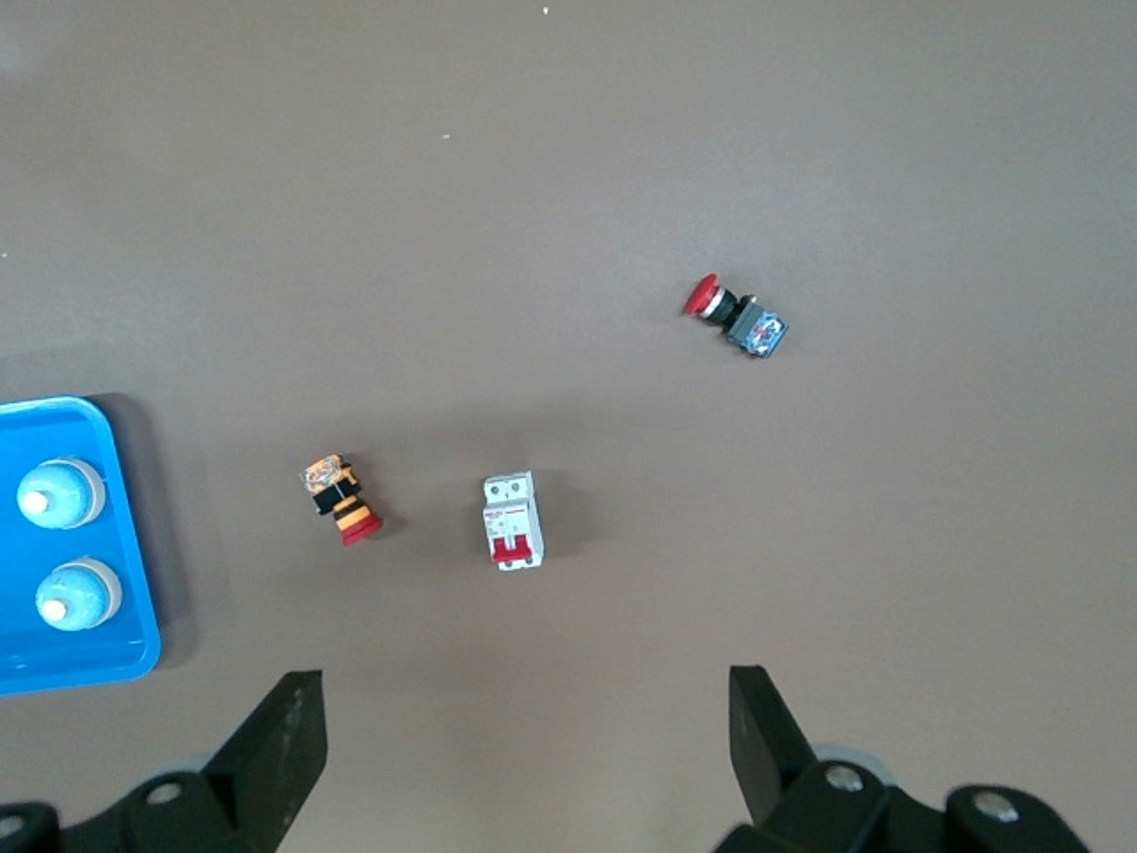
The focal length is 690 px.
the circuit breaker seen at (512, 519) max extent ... 7.7 cm
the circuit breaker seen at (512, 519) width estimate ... 4.3 cm
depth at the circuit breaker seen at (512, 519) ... 55.0 cm
